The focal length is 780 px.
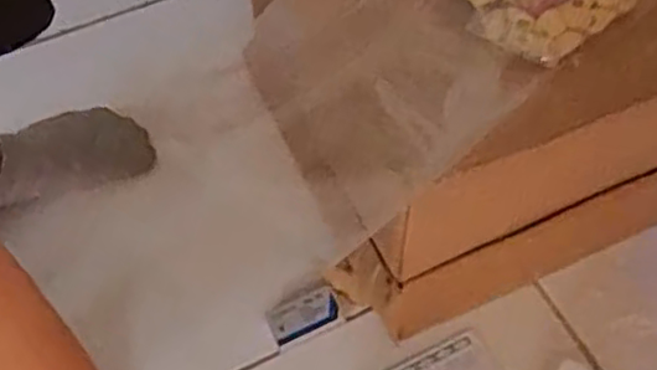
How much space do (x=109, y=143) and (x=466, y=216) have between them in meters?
0.34

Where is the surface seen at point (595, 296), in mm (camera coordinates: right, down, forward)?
(201, 82, 593)

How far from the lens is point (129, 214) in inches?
31.20

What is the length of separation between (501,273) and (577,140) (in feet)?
0.42

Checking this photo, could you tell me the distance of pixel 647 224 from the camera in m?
0.60

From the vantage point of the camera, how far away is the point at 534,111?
0.44 m

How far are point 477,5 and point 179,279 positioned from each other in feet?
1.42

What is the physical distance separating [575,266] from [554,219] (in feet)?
0.35

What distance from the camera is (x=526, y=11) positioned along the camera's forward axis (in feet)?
1.55

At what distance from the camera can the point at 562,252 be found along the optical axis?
56.5cm

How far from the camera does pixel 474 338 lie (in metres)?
0.57

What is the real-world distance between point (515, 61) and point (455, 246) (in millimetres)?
118

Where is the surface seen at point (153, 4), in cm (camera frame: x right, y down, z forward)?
(-18.7, -19.3, 82.1)

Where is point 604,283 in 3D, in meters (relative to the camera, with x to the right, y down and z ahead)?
(0.211, 0.074, 0.601)

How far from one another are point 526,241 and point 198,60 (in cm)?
43.0

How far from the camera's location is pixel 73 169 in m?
0.64

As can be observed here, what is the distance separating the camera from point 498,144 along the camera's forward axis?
1.423ft

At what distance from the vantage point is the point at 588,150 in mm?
470
